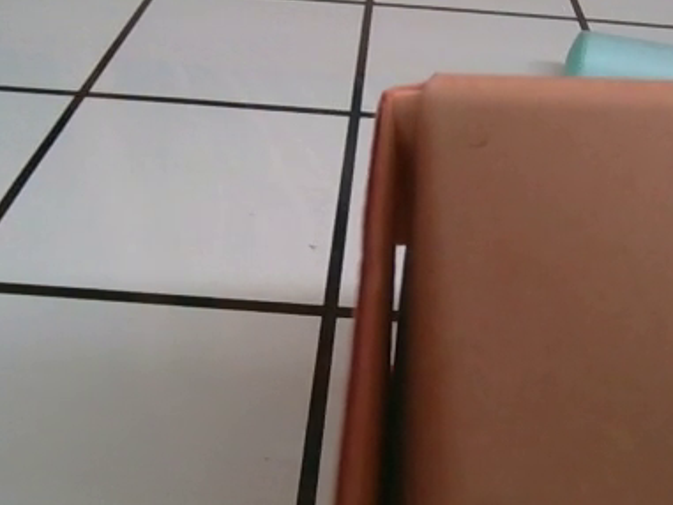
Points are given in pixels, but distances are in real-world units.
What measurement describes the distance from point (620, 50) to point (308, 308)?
0.157 m

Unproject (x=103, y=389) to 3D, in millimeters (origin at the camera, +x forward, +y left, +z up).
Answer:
(162, 53, -32)

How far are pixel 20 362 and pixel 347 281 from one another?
0.271 ft

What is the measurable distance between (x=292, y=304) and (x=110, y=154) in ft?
0.301

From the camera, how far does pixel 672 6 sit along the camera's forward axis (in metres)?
0.343

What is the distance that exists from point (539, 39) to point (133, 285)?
21.4cm

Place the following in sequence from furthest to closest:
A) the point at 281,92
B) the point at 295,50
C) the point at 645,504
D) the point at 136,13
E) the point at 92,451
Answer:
the point at 136,13, the point at 295,50, the point at 281,92, the point at 92,451, the point at 645,504

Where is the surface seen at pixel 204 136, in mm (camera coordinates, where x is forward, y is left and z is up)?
(242, 45, 39)

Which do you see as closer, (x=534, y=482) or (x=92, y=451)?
(x=534, y=482)

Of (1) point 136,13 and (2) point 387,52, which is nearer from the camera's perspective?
(2) point 387,52

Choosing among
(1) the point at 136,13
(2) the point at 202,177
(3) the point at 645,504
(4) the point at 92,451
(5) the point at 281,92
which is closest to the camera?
(3) the point at 645,504

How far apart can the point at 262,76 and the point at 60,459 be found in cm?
17.2

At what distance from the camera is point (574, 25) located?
1.053ft

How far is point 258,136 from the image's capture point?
0.798 ft

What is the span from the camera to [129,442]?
0.496 feet

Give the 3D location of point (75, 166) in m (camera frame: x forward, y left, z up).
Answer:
(0.228, 0.083, 0.027)

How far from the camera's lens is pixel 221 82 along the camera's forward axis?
272 mm

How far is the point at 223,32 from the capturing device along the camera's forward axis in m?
0.303

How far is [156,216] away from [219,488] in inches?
3.69

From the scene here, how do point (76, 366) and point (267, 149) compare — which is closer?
point (76, 366)

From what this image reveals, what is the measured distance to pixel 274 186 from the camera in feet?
0.729

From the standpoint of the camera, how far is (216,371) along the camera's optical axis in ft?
0.546

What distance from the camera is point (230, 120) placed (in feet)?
0.823
